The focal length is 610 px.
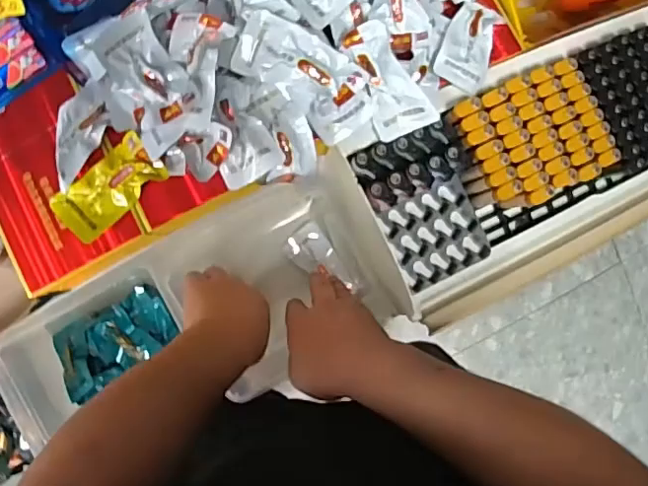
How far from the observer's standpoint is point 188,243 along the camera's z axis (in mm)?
653

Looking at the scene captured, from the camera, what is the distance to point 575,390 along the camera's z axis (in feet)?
4.408

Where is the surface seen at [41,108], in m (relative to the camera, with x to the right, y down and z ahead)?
(-0.217, -0.112, 0.431)

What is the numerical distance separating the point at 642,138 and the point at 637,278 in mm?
1058

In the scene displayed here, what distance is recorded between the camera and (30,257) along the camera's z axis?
427mm

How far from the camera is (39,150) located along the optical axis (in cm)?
43.1

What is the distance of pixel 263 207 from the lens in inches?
26.55

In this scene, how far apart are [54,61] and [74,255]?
0.153 meters

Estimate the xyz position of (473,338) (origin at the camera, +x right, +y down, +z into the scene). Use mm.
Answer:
(344, 210, 1344)

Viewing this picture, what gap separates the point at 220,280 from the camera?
577 mm

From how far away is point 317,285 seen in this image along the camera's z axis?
56.3 centimetres

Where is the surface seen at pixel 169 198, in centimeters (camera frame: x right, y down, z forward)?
(-11.2, -3.4, 43.6)

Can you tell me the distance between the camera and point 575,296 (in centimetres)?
135.6

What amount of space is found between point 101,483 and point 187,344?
157 mm

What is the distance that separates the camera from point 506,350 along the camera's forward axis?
135.0cm
